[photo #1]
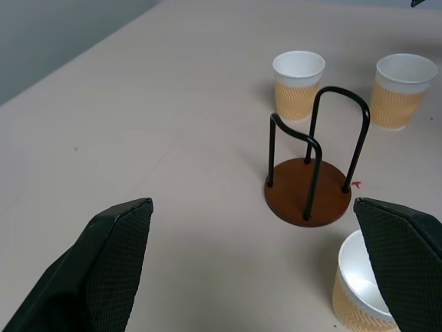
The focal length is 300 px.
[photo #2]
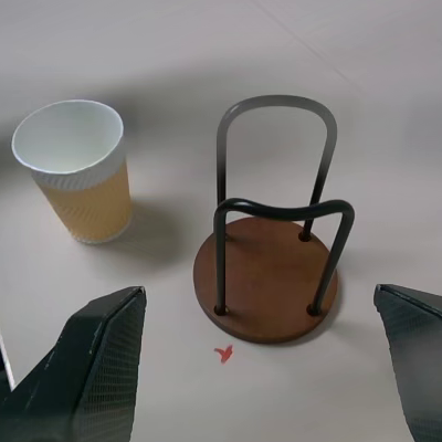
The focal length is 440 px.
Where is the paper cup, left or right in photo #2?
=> left
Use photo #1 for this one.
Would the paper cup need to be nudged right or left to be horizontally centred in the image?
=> left
